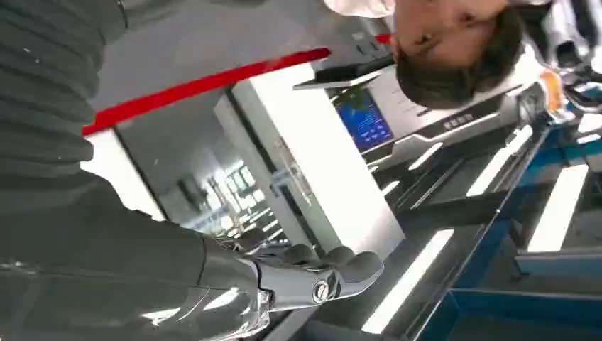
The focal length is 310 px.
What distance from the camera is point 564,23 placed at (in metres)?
1.247

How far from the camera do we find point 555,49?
4.277ft

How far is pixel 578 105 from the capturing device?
1478 mm

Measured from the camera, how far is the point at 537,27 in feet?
4.389
